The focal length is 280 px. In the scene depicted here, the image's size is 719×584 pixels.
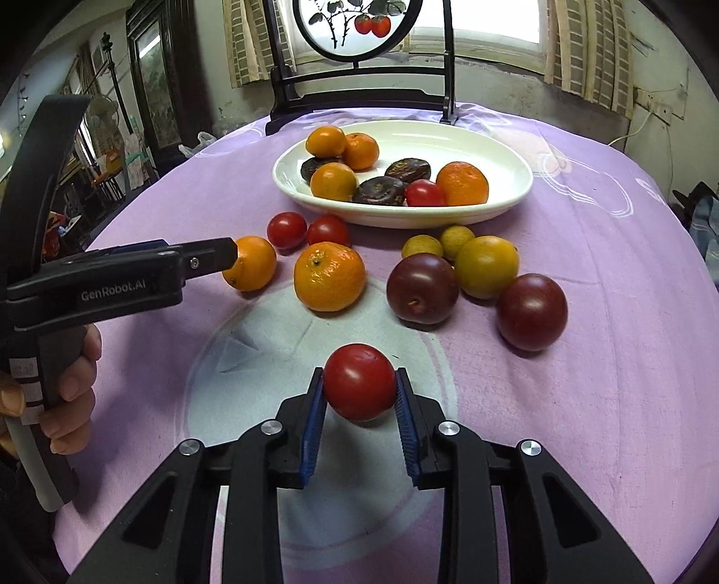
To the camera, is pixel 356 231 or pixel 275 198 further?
pixel 275 198

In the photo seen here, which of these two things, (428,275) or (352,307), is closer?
(428,275)

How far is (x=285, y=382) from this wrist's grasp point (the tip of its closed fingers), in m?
0.042

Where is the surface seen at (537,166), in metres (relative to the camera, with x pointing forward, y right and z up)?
(0.266, 0.225, 0.178)

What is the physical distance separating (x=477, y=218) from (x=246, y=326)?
0.554 feet

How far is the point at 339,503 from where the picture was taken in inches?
3.88

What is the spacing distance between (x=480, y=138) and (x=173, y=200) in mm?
418

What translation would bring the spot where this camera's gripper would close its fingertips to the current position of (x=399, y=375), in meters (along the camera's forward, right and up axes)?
(-0.017, 0.015, 0.008)

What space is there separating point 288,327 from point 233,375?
0.145ft

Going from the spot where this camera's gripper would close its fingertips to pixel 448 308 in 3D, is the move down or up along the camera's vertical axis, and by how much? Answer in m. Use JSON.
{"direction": "up", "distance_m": 0.035}

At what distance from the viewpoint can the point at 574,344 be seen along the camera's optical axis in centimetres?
13.1

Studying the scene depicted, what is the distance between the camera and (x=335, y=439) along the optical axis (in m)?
0.118

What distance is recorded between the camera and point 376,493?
0.330ft

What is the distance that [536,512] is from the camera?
40mm

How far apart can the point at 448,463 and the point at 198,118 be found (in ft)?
5.746

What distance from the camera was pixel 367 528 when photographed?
0.296 feet

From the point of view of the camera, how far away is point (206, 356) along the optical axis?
15.2 cm

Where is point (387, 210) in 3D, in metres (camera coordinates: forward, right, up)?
(0.160, 0.016, 0.058)

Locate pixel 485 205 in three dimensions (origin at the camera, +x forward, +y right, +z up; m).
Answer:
(0.159, 0.080, 0.065)

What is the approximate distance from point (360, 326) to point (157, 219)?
1.079 feet

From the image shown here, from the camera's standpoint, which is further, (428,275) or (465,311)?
(465,311)

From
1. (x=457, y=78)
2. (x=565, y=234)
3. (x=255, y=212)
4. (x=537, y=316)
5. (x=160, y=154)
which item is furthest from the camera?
(x=160, y=154)

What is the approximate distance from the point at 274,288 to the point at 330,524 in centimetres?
14.8

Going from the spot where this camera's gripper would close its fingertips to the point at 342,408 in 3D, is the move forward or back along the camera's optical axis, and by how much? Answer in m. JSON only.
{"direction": "back", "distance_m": 0.024}

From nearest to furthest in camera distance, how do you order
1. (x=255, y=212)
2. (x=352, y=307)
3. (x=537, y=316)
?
(x=537, y=316), (x=352, y=307), (x=255, y=212)

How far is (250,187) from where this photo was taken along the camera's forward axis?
0.287 meters

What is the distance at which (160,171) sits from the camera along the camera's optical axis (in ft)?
4.378
